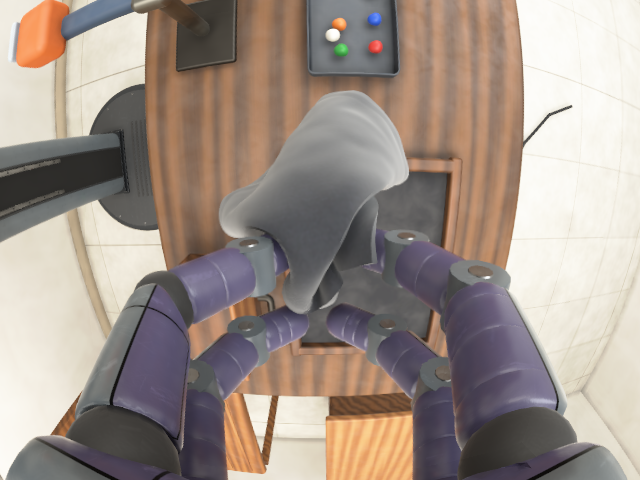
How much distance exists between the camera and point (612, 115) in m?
1.066

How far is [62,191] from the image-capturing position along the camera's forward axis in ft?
2.152

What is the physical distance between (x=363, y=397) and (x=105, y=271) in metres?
1.539

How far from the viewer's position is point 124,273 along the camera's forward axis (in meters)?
1.438

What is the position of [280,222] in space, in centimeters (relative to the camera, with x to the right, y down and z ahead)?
(-1.6, -0.7, 12.0)

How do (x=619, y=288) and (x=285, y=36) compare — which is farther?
(x=619, y=288)

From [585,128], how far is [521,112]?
53.48 inches

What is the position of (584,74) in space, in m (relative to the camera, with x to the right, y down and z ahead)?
(1.466, -0.917, 1.009)

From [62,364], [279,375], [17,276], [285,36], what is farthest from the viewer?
[62,364]

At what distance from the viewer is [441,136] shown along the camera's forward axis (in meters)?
0.452

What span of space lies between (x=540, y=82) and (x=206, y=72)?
1.526 meters

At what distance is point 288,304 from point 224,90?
1.387ft

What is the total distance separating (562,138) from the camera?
1.149 meters

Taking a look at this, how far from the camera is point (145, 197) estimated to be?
1.028 meters

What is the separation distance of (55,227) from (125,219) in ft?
1.983

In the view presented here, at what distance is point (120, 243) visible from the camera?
1.376 metres

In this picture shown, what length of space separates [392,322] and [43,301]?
1713 millimetres

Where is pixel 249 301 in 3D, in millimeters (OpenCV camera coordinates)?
(-110, 96, 452)

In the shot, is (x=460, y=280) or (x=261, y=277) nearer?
(x=460, y=280)

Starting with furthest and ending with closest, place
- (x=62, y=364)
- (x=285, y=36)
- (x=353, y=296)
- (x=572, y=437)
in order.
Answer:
(x=62, y=364) → (x=353, y=296) → (x=285, y=36) → (x=572, y=437)

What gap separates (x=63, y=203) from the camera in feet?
2.186

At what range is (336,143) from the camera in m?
0.159

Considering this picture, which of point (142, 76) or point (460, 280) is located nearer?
point (460, 280)
